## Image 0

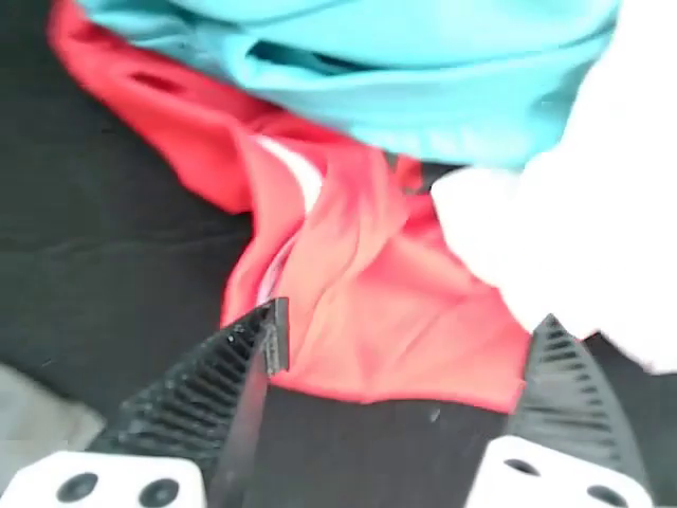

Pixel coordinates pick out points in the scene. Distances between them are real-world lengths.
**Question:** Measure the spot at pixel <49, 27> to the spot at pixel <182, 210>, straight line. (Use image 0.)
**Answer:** about 0.073 m

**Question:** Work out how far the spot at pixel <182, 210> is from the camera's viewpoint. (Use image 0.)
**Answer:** about 0.183 m

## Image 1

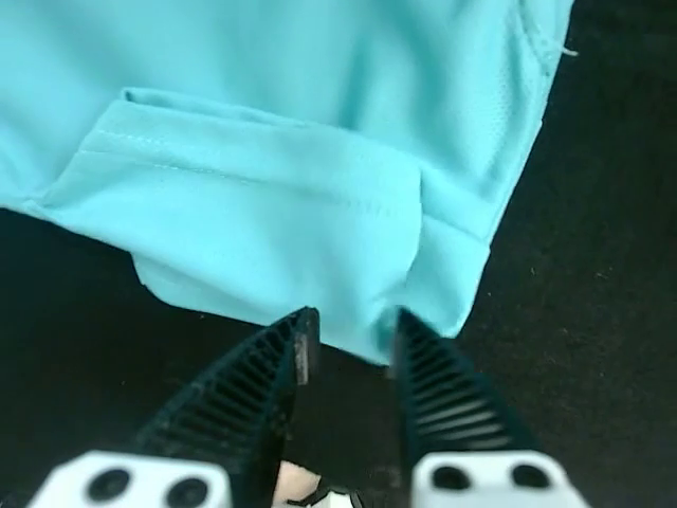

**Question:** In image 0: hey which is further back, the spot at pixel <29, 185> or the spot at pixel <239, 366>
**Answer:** the spot at pixel <29, 185>

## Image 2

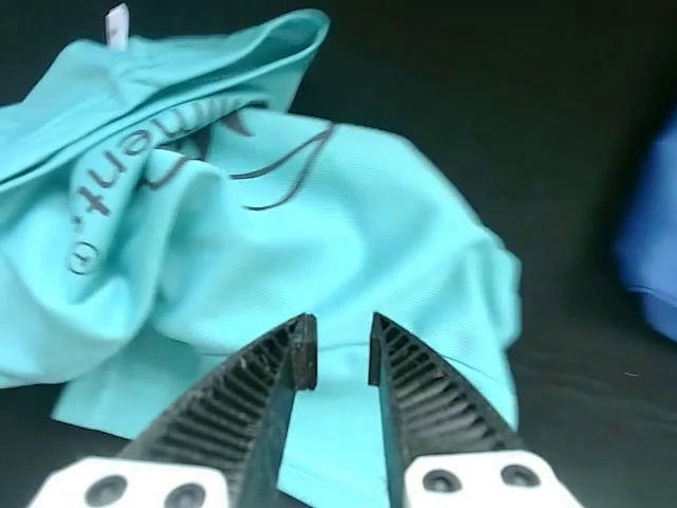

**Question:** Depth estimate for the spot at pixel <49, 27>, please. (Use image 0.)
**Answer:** about 0.159 m

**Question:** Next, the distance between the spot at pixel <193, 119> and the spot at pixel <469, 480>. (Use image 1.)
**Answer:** about 0.118 m

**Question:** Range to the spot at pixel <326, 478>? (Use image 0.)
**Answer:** about 0.229 m

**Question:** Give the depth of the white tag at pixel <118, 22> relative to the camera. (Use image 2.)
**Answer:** about 0.227 m

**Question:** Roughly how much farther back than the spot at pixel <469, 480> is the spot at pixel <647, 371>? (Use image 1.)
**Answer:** about 0.109 m

